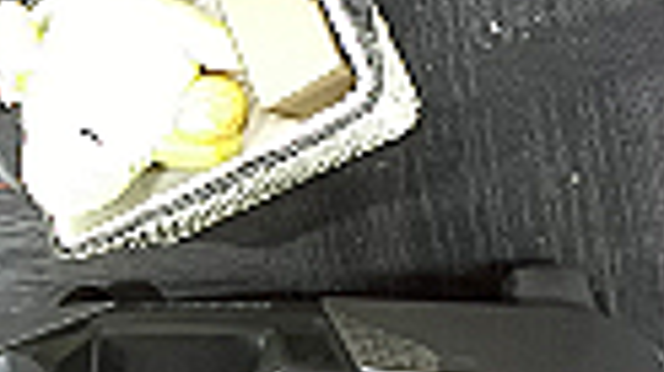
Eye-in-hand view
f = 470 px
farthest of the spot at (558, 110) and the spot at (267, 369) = spot at (558, 110)
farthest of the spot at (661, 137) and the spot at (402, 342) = spot at (661, 137)
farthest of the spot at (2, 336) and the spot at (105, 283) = spot at (105, 283)
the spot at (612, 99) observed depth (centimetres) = 48.5
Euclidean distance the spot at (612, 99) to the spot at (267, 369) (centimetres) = 40.9
